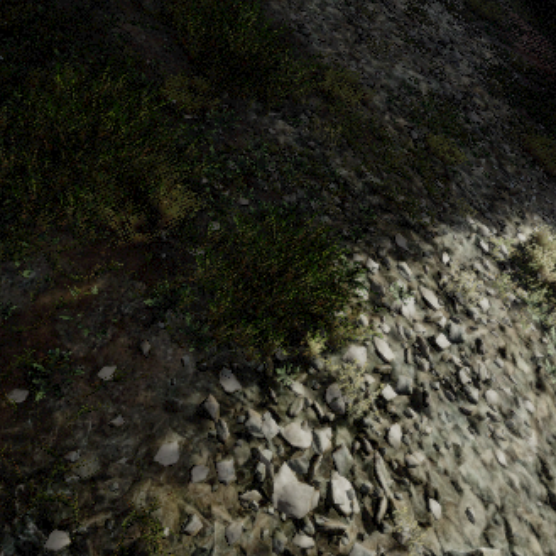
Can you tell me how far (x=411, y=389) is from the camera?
15.9ft

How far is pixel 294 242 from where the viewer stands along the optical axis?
501 centimetres

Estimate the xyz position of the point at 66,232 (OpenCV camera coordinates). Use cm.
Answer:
(-171, -38, 427)

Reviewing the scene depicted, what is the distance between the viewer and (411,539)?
4211 millimetres

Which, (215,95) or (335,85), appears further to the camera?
(335,85)

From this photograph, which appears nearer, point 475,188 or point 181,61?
point 181,61

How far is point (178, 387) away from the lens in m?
3.99

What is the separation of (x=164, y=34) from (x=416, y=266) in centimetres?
418

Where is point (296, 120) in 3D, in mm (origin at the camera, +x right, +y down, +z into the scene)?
(220, -1891, 6245)

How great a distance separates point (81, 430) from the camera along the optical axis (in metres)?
3.67

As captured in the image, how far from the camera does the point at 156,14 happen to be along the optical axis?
650 cm

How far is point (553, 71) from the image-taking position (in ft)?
41.7

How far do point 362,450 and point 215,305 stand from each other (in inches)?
60.4

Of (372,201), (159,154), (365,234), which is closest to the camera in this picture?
(159,154)

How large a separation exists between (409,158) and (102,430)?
205 inches

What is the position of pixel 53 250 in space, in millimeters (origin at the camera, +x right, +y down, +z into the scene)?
(-1757, -226, 4151)

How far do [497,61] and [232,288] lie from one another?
9.82 m

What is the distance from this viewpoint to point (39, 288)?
3970 millimetres

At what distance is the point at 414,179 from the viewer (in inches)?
271

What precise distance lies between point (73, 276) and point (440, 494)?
125 inches

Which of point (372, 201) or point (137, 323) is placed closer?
point (137, 323)

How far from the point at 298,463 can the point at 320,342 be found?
86cm

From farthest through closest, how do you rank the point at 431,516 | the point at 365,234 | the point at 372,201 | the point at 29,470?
the point at 372,201, the point at 365,234, the point at 431,516, the point at 29,470
